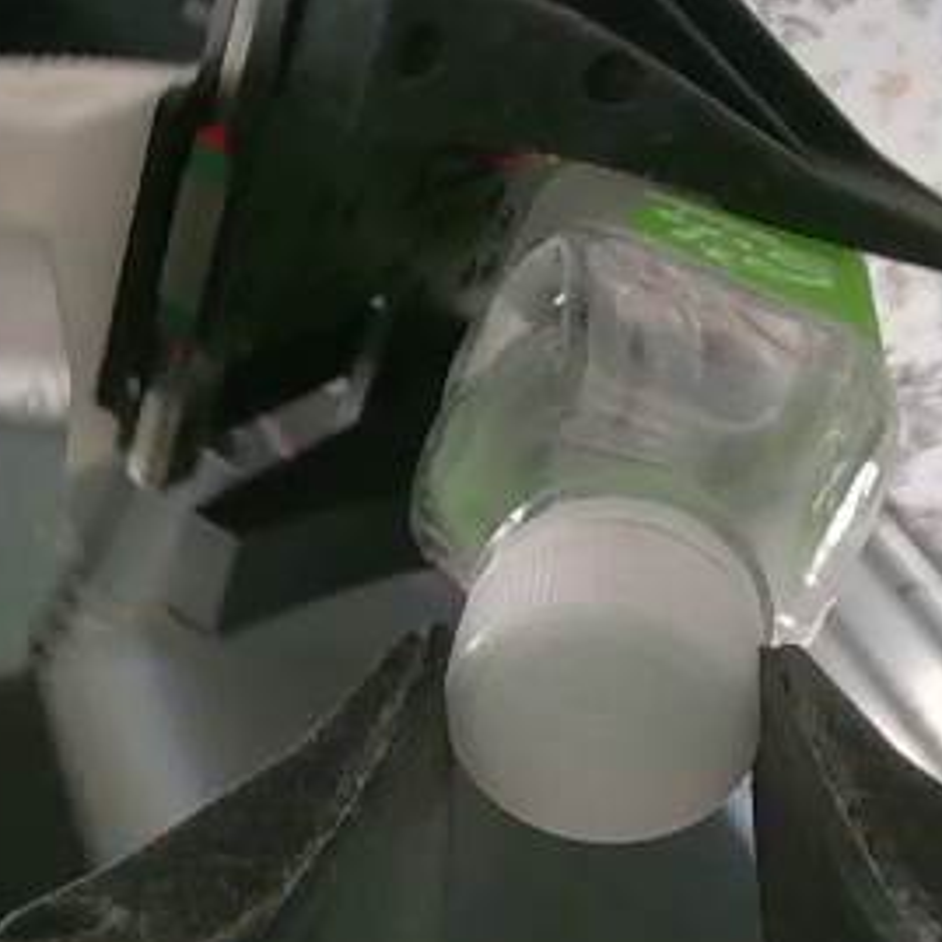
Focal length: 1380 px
In reality, the white cap seen at (597, 667) is three centimetres wide.
Seen from the camera, the white cap seen at (597, 667) lies at a depth of thirteen centimetres.
